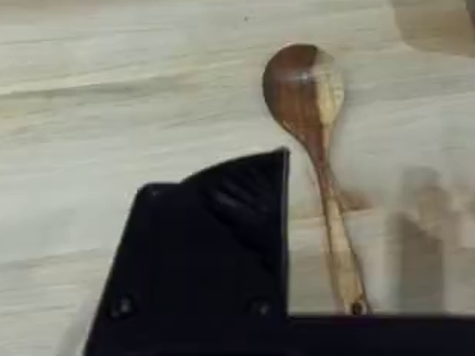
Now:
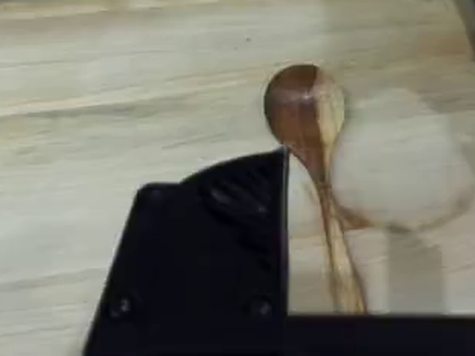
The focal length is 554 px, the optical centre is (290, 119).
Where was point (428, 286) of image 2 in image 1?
[427, 270]
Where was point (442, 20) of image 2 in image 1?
out of view
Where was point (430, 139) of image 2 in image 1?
[430, 120]
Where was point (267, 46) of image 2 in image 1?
[266, 25]
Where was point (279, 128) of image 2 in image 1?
[278, 109]
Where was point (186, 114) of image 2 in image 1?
[184, 94]
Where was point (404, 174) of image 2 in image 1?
[404, 155]
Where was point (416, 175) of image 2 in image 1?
[416, 157]
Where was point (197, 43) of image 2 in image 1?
[195, 22]
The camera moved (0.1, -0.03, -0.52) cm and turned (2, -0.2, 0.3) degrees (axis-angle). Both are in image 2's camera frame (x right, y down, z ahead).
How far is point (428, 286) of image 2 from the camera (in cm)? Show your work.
Match in image 1: (427, 270)
Lens distortion: small
Corrected for the turn = (427, 270) rotated by (-2, 0.2, -0.3) degrees = (431, 290)
Parallax in y = 290 - 286 = 4 px, too small to triangulate
Depth ≈ 44.9 cm
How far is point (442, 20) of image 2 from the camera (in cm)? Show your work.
Match in image 1: out of view, so can't triangulate
Depth ≈ 53.3 cm
